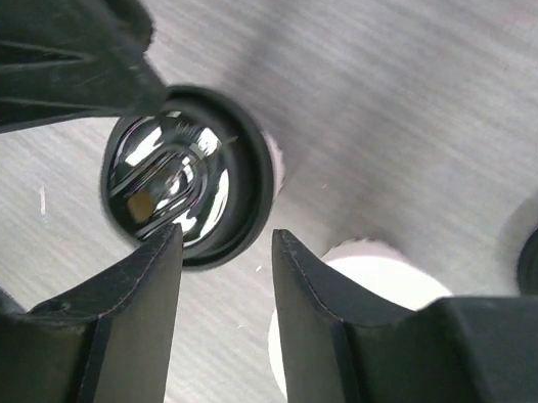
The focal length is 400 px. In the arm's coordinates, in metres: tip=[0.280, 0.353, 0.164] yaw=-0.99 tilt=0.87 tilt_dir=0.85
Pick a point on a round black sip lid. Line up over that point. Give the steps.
Round black sip lid: pixel (191, 166)
Going straight down, the gripper lands at: (248, 229)
Offset right in the picture ≈ -0.022 m
Offset up in the picture ≈ 0.028 m
Picture right, in the arm's axes = (cos(yaw), sin(yaw)) = (cos(-0.99), sin(-0.99)) = (0.549, -0.836)
Picture up, in the arm's axes = (-sin(yaw), cos(yaw)) = (0.836, 0.549)
Move = offset right × picture right + offset up × picture up = -0.022 × (0.549, -0.836) + 0.028 × (0.836, 0.549) = (0.011, 0.034) m
Goal = tip + move = (0.280, 0.353) + (0.011, 0.034) = (0.291, 0.387) m
Distance to move = √(0.011² + 0.034²) = 0.036 m
Lined up already (within 0.02 m)? 0.036 ≥ 0.02, so no
